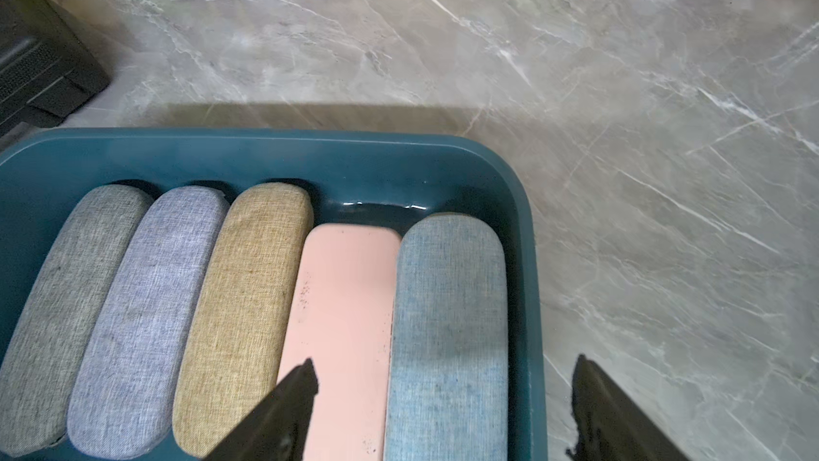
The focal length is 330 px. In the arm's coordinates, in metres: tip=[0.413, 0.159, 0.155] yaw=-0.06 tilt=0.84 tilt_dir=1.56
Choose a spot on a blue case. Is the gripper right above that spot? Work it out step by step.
Blue case: at (450, 305)
Going straight down, the gripper lands at: (445, 365)
Offset right in the picture ≈ 0.002 m
Offset up in the picture ≈ 0.026 m
Picture right, in the arm's axes = (cos(yaw), sin(yaw)) = (cos(-0.06), sin(-0.06)) = (0.998, -0.060)
Picture up, in the arm's axes = (-sin(yaw), cos(yaw)) = (0.060, 0.998)
Move = offset right · picture right + offset up · picture up = 0.002 · (0.998, -0.060) + 0.026 · (0.060, 0.998) = (0.004, 0.026) m
Goal = tip + move = (0.413, 0.159) + (0.004, 0.026) = (0.417, 0.185) m
Length of the move = √(0.004² + 0.026²) = 0.026 m
Lined up (within 0.02 m)? 0.026 ≥ 0.02, so no
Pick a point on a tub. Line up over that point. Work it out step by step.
Tub: at (256, 141)
Going straight down, the gripper lands at: (445, 365)
Offset right in the picture ≈ -0.120 m
Offset up in the picture ≈ 0.119 m
Picture right, in the arm's axes = (cos(yaw), sin(yaw)) = (cos(-0.06), sin(-0.06)) = (0.998, -0.060)
Picture up, in the arm's axes = (-sin(yaw), cos(yaw)) = (0.060, 0.998)
Move = offset right · picture right + offset up · picture up = -0.120 · (0.998, -0.060) + 0.119 · (0.060, 0.998) = (-0.113, 0.126) m
Goal = tip + move = (0.413, 0.159) + (-0.113, 0.126) = (0.300, 0.285) m
Length of the move = √((-0.113)² + 0.126²) = 0.169 m
Already lined up (within 0.02 m)? 0.169 ≥ 0.02, so no
